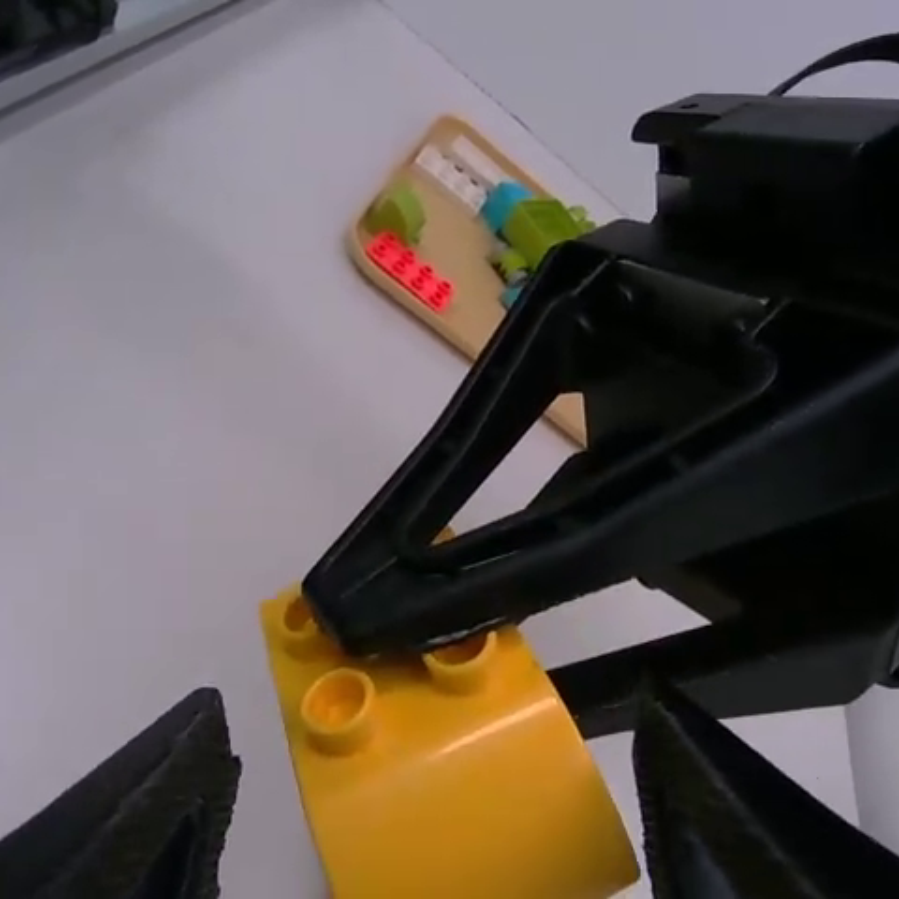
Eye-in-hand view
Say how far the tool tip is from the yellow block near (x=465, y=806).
approximately 16 mm
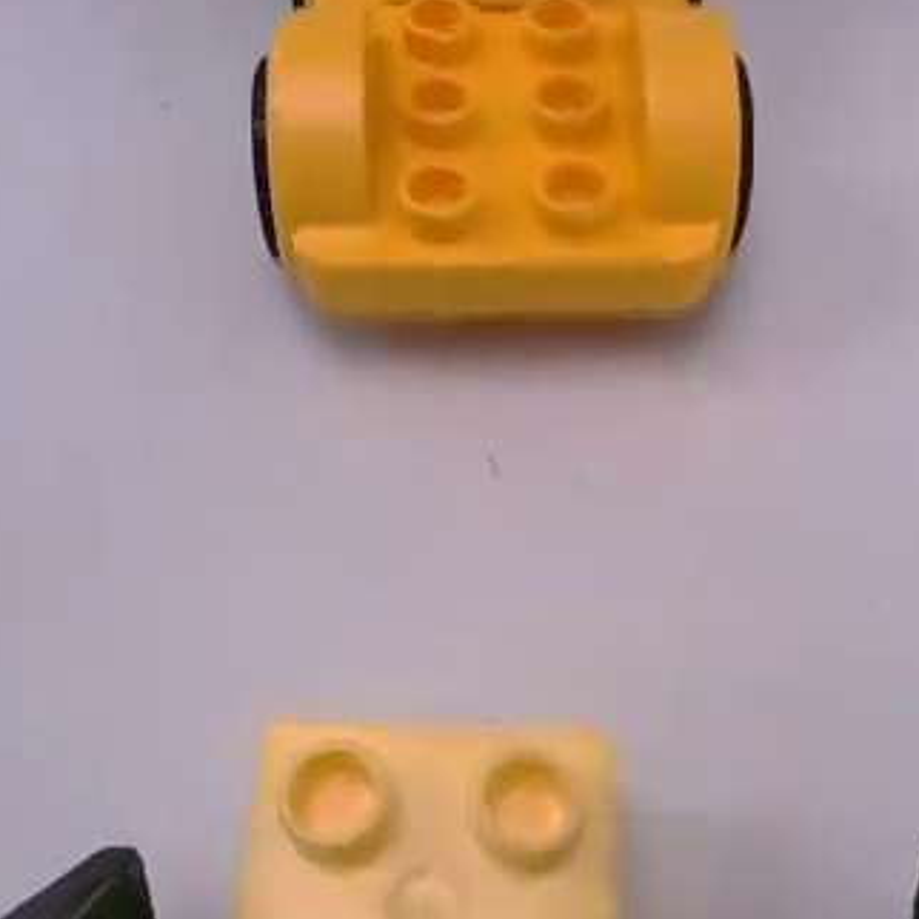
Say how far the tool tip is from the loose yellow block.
approximately 11 mm
